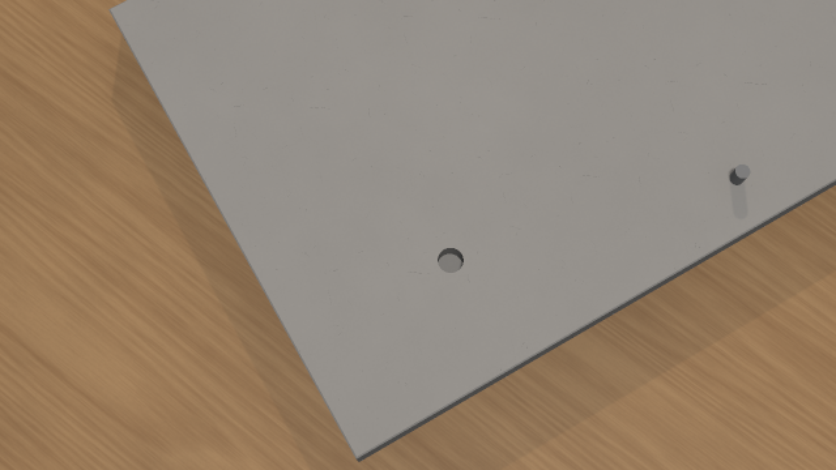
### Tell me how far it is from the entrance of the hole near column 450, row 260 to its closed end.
~0.8 cm

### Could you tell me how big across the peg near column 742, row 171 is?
~0.5 cm

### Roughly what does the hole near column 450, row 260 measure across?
~0.8 cm

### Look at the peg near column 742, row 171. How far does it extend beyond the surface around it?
~0.7 cm

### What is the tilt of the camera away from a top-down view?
~15°

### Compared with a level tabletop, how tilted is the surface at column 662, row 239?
~0°

